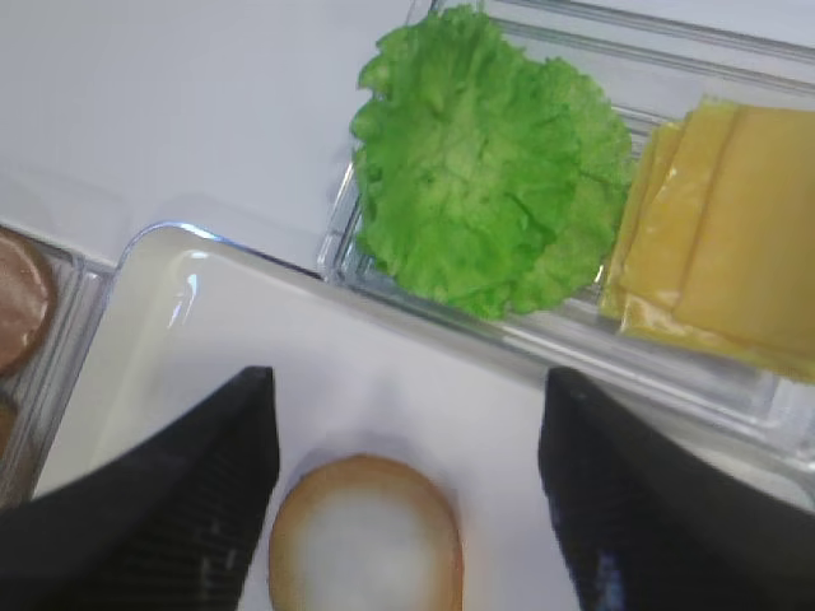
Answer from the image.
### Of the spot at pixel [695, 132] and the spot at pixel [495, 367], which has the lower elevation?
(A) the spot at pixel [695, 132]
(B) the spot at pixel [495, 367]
B

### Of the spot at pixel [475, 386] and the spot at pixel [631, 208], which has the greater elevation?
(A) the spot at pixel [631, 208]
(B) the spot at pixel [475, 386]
A

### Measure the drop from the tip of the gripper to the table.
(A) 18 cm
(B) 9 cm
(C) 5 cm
A

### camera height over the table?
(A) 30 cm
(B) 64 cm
A

